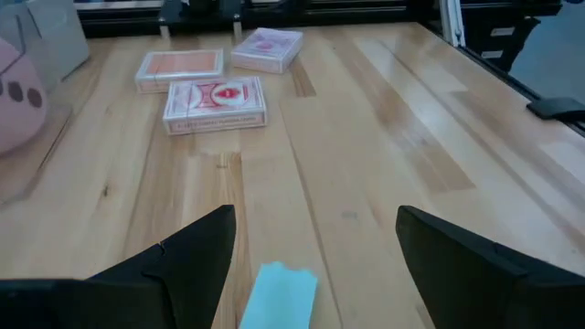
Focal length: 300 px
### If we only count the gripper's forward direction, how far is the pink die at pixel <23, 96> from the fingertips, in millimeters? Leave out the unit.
149

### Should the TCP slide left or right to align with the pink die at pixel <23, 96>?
left

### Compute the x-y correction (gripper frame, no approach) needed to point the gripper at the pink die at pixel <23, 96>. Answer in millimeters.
left: 234, up: 28

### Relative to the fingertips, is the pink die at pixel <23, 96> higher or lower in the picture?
higher

